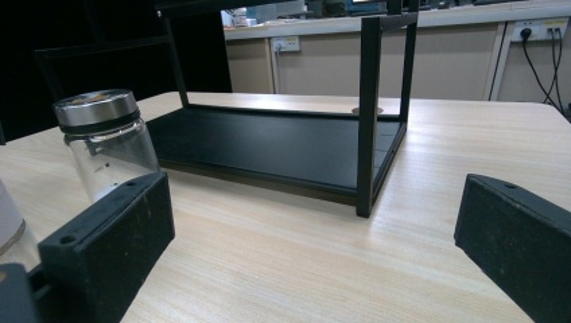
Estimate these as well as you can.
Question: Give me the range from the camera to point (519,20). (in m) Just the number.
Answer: 0.819

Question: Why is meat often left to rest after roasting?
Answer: Resting lets the juices settle back through the meat, so less runs out when it is cut.

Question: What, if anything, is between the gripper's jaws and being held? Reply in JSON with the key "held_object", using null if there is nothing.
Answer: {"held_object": null}

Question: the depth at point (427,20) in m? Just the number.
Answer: 0.885

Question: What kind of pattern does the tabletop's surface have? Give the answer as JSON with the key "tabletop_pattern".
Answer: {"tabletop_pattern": "wood grain"}

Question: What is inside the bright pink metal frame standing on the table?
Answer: The frame is black, not pink.

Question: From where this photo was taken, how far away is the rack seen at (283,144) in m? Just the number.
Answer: 0.223

